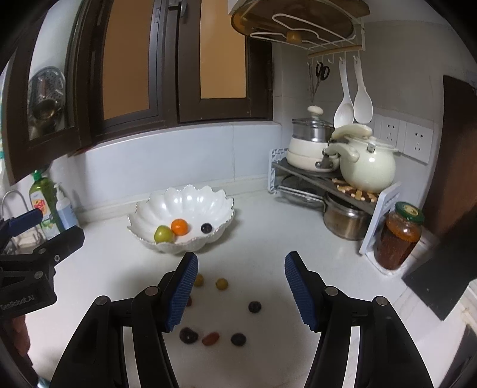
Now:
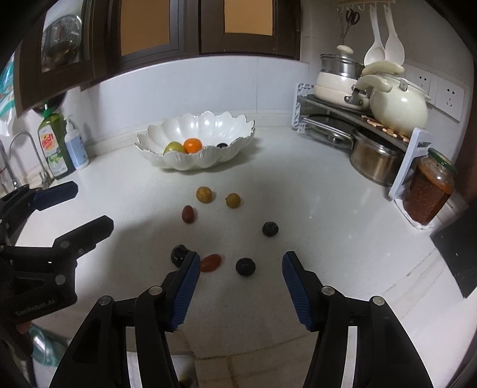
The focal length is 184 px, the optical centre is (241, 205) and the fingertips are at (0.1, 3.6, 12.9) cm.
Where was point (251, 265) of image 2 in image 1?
[243, 338]
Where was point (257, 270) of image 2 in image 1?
[247, 341]
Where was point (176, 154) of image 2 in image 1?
[169, 245]
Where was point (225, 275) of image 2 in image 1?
[223, 347]
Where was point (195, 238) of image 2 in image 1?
[194, 319]
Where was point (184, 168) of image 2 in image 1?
[174, 252]
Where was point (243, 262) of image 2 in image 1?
[237, 337]
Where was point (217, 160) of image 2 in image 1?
[204, 244]
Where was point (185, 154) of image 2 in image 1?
[176, 243]
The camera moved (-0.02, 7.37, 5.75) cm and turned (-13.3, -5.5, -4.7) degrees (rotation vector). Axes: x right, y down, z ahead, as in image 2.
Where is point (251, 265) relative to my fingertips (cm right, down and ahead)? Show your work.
Same point in image 1: (243, 338)
Lens distortion: too large to triangulate
Depth by eye: about 19.8 cm
Right of the camera: about 1.1 cm
Down from the camera: about 6.7 cm
From the fingertips = (right, down, depth) - fingertips = (1.1, 6.7, 19.8) - (0.1, 3.6, 12.9) = (1.0, 3.1, 6.9) cm
Is that point where the fingertips would close? no
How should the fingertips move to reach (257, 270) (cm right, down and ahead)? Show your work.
Same point in image 1: (247, 341)
Lens distortion: too large to triangulate
Depth by eye: about 20.6 cm
Right of the camera: about 1.9 cm
Down from the camera: about 7.7 cm
From the fingertips = (right, down, depth) - fingertips = (1.9, 7.7, 20.6) - (0.1, 3.6, 12.9) = (1.8, 4.1, 7.7) cm
Is that point where the fingertips would close? no
